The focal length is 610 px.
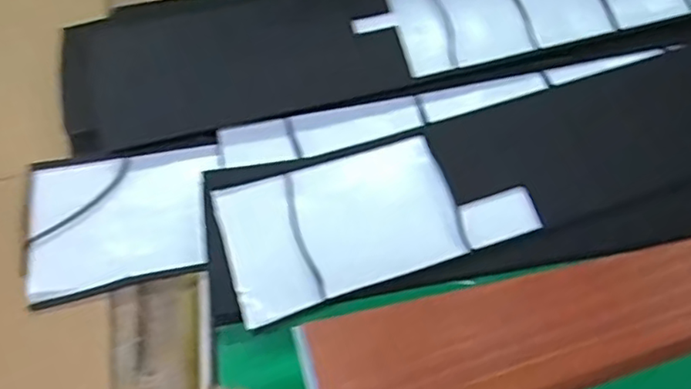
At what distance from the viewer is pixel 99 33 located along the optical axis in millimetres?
445

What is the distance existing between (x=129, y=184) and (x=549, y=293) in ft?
0.957

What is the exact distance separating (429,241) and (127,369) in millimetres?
207

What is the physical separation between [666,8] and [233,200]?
0.359 metres

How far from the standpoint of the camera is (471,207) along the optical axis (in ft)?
1.312

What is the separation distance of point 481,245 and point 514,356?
0.085 metres

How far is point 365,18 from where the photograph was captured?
0.464 metres

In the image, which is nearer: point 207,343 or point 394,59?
point 207,343

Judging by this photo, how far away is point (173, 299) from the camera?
1.369 ft

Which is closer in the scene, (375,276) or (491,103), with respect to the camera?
(375,276)

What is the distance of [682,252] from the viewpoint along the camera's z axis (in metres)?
0.345

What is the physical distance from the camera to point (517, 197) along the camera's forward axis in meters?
0.401

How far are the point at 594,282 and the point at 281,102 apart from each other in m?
0.248

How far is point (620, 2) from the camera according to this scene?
46.0 cm

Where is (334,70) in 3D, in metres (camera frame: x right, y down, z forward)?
(-0.007, -0.093, 0.453)

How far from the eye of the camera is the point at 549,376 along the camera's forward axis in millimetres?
325

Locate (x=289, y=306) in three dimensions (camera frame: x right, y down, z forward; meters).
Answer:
(-0.034, 0.068, 0.389)

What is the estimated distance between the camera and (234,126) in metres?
0.455

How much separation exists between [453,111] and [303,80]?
11.3 cm

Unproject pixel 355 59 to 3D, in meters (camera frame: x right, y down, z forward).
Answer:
(0.009, -0.101, 0.454)

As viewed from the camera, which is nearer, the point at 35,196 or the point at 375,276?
the point at 375,276
